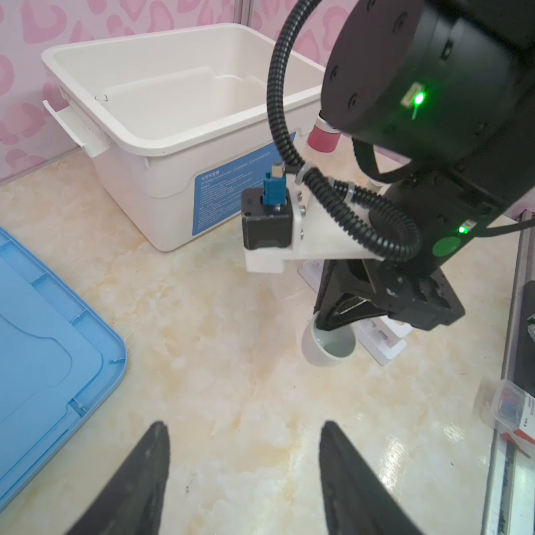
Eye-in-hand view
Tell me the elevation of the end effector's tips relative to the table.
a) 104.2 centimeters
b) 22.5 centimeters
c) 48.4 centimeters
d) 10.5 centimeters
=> b)
